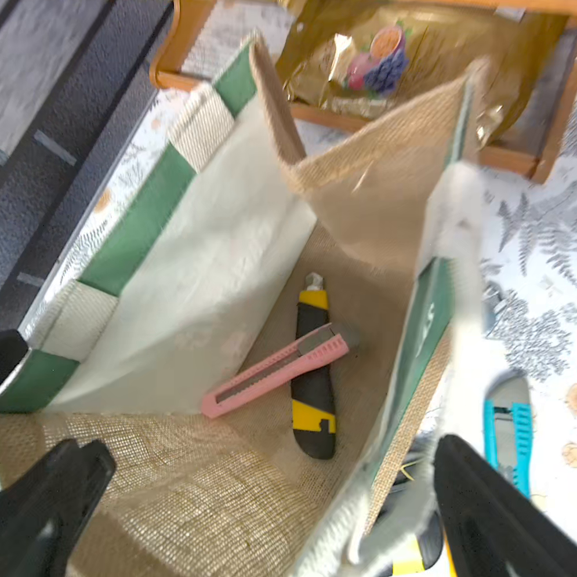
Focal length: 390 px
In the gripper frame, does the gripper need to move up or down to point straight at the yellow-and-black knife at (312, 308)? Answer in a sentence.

The gripper should go down.

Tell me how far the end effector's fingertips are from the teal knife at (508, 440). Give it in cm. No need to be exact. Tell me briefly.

roughly 31 centimetres

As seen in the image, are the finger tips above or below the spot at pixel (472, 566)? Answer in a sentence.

In the image, the finger tips are above the spot at pixel (472, 566).

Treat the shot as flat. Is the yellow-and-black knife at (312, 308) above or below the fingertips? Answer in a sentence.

In the shot, the yellow-and-black knife at (312, 308) is above the fingertips.

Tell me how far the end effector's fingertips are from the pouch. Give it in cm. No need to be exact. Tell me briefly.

roughly 20 centimetres

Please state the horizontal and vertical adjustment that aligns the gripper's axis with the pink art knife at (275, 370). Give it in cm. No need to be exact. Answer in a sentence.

It's 2 centimetres to the right and 18 centimetres down.

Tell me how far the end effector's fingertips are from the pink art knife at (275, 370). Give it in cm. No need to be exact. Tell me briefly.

roughly 27 centimetres

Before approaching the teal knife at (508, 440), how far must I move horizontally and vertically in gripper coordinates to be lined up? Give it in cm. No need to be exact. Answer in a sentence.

The alignment correction needed for the teal knife at (508, 440) in the tool frame is 20 centimetres to the right and 18 centimetres down.

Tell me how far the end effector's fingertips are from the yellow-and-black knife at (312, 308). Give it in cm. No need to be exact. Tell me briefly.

roughly 29 centimetres

